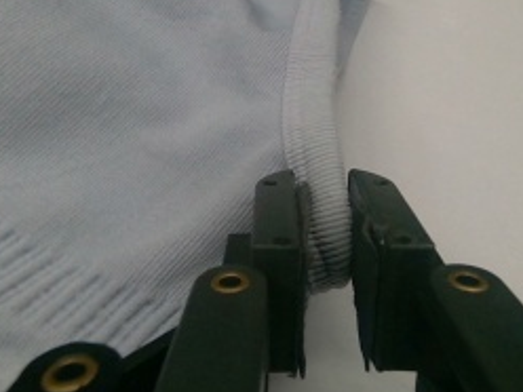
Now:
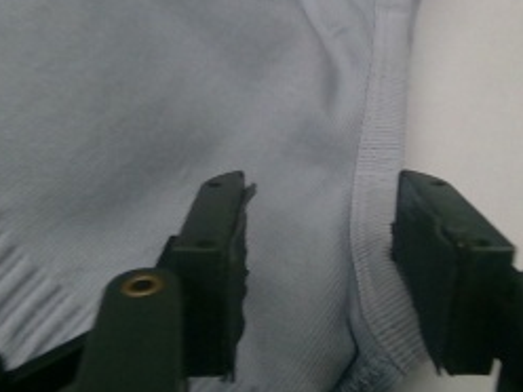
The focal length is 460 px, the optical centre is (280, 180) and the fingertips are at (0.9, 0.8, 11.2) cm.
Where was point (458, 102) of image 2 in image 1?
[401, 112]
